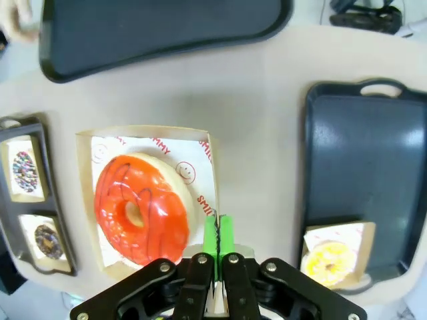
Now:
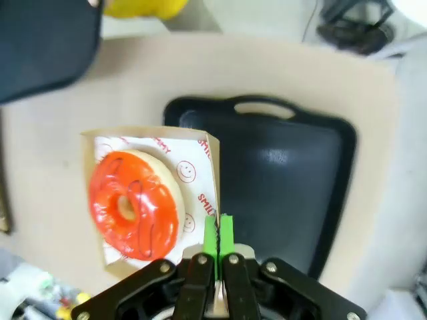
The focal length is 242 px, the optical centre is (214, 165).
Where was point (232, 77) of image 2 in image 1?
[350, 64]
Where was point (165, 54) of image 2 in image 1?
[287, 43]
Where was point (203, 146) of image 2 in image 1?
moved
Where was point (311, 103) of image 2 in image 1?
[406, 83]
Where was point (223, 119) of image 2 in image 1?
[350, 101]
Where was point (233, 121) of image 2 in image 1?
[358, 102]
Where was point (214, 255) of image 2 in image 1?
on the gripper
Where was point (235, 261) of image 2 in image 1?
on the gripper
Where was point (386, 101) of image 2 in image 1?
out of view
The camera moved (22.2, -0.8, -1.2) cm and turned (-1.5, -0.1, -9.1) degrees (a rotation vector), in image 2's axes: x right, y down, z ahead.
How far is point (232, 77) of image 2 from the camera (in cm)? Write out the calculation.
Match in image 1: (350, 64)
Lens distortion: too large to triangulate
Depth ≈ 33.8 cm
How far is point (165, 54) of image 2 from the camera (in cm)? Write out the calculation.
Match in image 1: (287, 43)
Lens distortion: too large to triangulate
Depth ≈ 34.5 cm
